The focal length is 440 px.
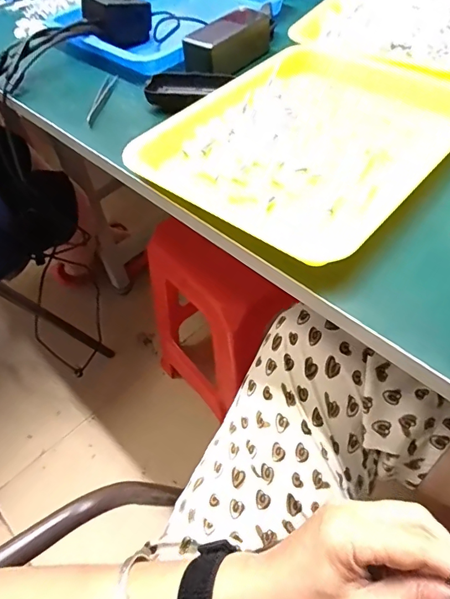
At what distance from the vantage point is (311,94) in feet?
1.741

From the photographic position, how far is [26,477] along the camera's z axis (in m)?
1.038

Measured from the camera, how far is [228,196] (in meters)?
0.434

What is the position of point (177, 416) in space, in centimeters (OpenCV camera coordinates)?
(-12.0, 29.6, 111.0)

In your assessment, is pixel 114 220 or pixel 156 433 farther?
pixel 114 220

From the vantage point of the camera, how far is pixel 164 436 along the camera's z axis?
1094mm

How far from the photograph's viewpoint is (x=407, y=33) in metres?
0.574

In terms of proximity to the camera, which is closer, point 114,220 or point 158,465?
point 158,465

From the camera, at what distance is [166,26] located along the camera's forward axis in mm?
703

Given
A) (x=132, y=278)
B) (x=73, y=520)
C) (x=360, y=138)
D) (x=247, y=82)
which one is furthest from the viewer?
(x=132, y=278)

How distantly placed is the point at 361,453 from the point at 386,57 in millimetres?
483

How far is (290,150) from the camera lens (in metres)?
0.456

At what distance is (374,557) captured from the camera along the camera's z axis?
0.225m

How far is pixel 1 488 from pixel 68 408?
0.742ft

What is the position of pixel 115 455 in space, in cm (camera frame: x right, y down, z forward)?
(-26.8, 38.4, 107.8)

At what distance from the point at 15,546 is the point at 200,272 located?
1.603 feet

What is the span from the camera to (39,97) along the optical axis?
630 millimetres

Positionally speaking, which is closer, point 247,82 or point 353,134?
point 353,134

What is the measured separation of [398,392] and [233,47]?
477 mm

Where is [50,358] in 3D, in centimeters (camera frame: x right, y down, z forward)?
(-45.8, 15.6, 116.7)

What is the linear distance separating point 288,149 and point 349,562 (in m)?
0.373

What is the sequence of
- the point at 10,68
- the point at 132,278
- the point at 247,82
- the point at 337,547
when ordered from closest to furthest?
the point at 337,547, the point at 247,82, the point at 10,68, the point at 132,278

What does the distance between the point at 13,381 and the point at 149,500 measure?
85.4cm
